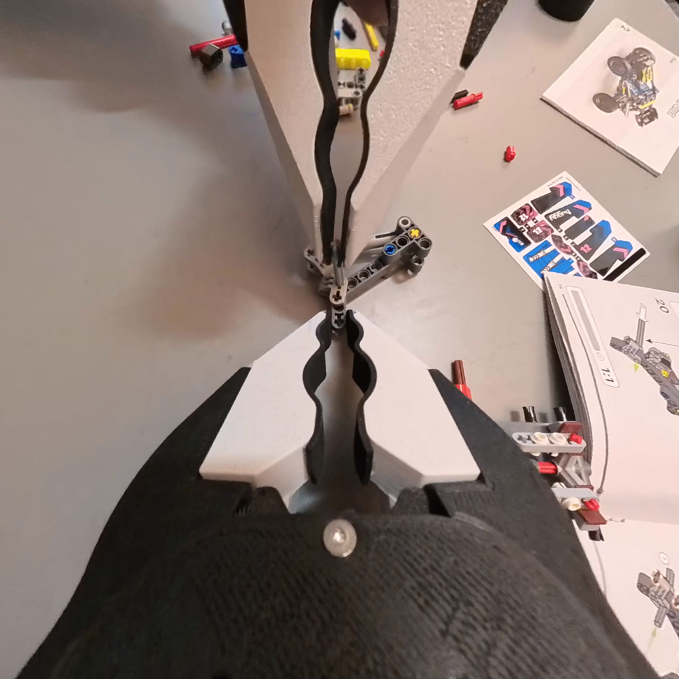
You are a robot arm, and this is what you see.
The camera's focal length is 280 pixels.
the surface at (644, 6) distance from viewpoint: 26.7 centimetres
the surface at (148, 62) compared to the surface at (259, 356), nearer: The surface at (259, 356)
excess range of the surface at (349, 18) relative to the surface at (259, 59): 14.3 centimetres
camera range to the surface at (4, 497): 11.9 centimetres
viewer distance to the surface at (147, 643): 3.9 centimetres
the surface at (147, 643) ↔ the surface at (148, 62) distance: 29.1 centimetres
